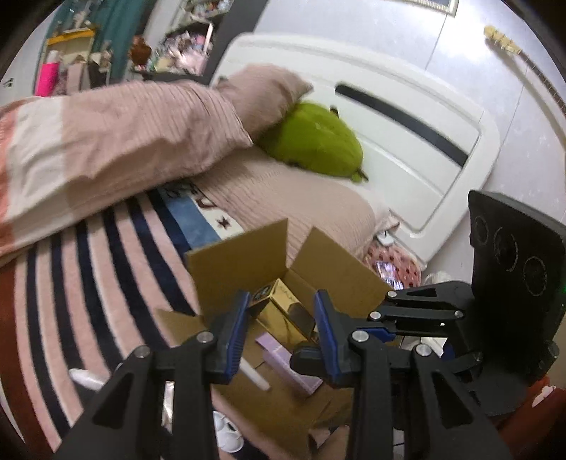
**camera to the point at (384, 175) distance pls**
Approx. 0.635 m.

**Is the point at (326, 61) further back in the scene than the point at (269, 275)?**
Yes.

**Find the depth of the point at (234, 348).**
Approx. 0.079 m.

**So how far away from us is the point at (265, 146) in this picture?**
Approx. 0.648 m.

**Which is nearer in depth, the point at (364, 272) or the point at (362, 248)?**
The point at (364, 272).

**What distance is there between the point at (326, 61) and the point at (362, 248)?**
Approx. 0.754 m.

